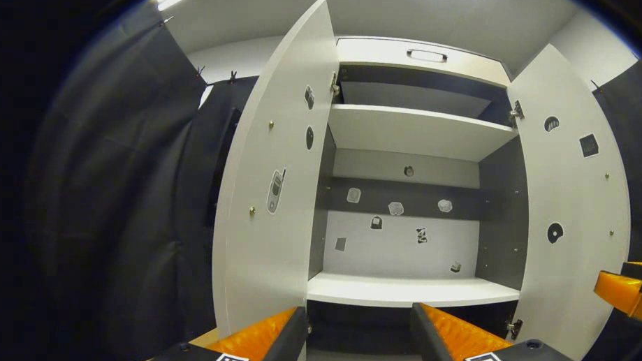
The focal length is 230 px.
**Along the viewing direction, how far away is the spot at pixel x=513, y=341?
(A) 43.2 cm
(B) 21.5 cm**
B

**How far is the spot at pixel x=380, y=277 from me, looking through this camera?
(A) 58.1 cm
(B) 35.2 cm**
A

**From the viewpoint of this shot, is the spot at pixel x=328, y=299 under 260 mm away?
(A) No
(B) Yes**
A

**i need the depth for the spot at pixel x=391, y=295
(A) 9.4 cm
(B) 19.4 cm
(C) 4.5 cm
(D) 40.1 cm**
D

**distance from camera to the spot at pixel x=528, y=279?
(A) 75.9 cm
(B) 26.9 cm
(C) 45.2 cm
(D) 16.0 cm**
B

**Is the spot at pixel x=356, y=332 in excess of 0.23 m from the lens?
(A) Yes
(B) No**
A

